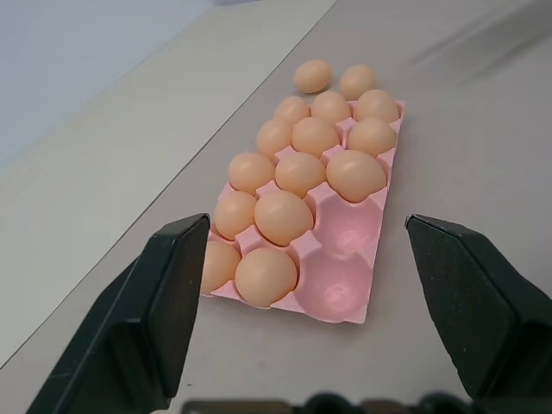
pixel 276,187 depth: 0.27 meters
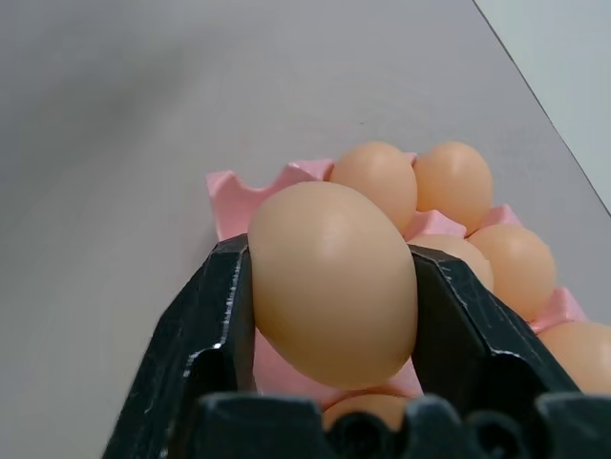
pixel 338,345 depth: 0.08 meters
